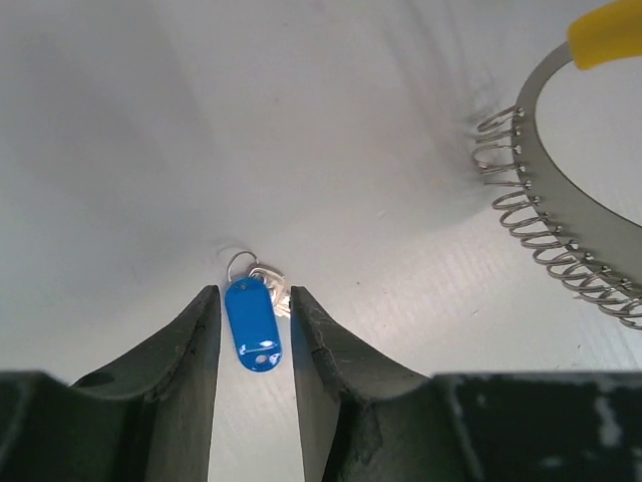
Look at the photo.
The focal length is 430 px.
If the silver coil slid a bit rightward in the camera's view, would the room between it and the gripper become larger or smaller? larger
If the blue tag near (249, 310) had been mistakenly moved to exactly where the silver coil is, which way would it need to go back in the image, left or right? left
